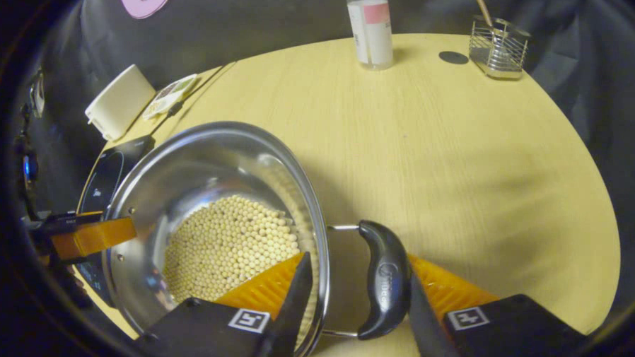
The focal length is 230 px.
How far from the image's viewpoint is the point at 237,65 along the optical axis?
486 mm

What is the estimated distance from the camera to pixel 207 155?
0.720 feet

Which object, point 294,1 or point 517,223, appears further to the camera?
point 294,1

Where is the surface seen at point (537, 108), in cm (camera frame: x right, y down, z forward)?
(30.8, -11.0, 19.3)

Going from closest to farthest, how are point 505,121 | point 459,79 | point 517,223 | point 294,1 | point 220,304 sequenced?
point 220,304, point 517,223, point 505,121, point 459,79, point 294,1

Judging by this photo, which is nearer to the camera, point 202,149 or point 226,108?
point 202,149

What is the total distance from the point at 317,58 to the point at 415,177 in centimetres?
33.9

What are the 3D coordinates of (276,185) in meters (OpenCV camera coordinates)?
(-0.037, 0.007, 0.198)

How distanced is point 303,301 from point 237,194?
0.169 meters

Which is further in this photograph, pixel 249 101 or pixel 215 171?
pixel 249 101

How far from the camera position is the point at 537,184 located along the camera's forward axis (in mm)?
152

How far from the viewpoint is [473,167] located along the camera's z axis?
0.189m

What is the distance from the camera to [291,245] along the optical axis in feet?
0.653

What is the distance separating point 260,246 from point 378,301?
0.138 m

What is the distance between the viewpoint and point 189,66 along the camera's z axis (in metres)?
0.508

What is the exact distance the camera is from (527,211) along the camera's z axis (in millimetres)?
145

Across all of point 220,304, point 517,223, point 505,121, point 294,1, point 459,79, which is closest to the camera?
point 220,304

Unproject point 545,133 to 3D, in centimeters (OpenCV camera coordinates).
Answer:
(28.5, -6.0, 17.2)

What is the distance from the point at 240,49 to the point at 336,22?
0.830 ft

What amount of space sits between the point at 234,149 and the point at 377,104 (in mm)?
189

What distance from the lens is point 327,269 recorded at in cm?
11.9

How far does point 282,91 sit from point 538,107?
40.8 centimetres

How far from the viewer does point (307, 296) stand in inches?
4.59
